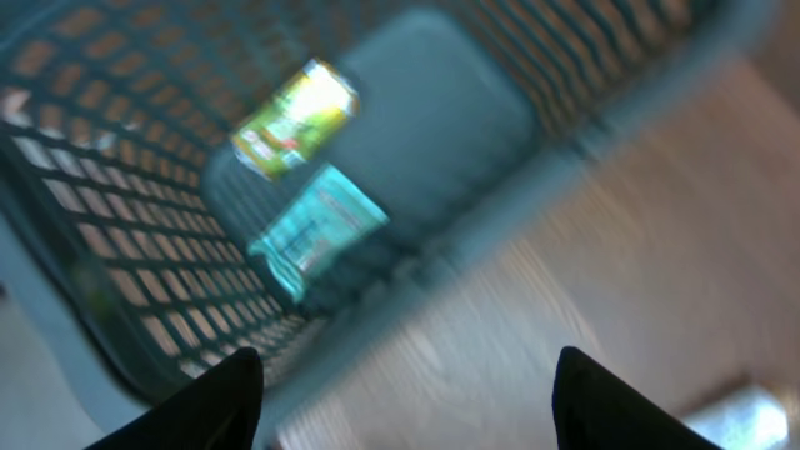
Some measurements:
- side-to-side offset of the teal packet from fingertips
- 7.6 cm to the left to line up with the teal packet.
- How far away along the pointing direction is the teal packet from the gripper fingertips?
- 33.1 cm ahead.
